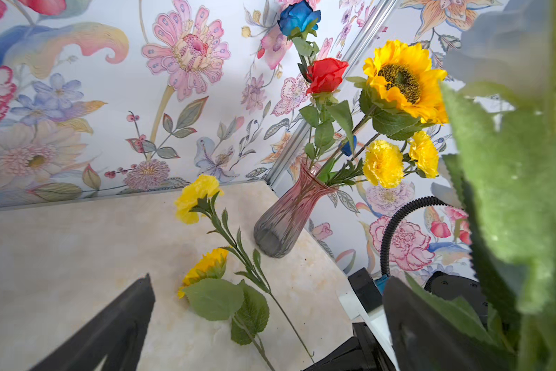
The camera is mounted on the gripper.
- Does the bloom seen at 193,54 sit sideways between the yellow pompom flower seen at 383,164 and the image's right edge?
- no
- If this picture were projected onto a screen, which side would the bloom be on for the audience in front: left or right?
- left
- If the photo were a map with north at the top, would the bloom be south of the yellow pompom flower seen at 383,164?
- no
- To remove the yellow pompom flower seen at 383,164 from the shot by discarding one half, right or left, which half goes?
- right
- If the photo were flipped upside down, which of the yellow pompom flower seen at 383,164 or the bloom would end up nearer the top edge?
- the yellow pompom flower
